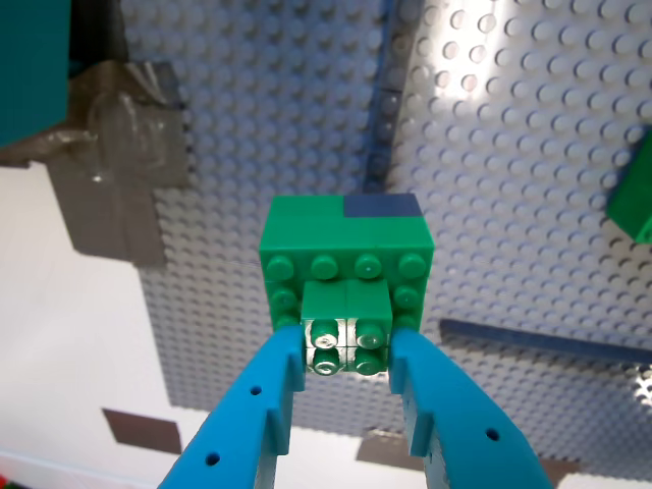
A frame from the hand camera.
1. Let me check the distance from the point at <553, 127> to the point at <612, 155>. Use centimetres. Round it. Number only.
2
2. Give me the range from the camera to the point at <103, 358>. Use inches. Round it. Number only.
8
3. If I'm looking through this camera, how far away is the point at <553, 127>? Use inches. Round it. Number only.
4
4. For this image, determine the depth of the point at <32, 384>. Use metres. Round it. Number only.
0.24
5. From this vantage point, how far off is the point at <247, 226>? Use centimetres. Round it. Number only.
15
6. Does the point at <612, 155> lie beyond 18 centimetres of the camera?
No.
